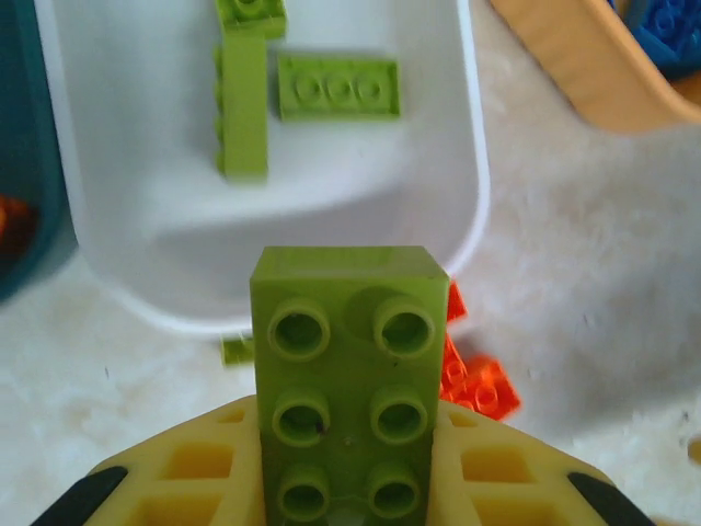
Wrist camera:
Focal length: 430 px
(1) Depth order question: does the lime green brick near 351,373 come after point 144,278 going away from the camera? (Y/N)
Solution: N
(2) Length of the straight line joining point 509,431 and the lime green brick near 351,373? [centimeters] Digits only.
Solution: 3.0
(3) From the viewpoint of this shot, is point 556,194 under 50 centimetres away? (Y/N)
Solution: Y
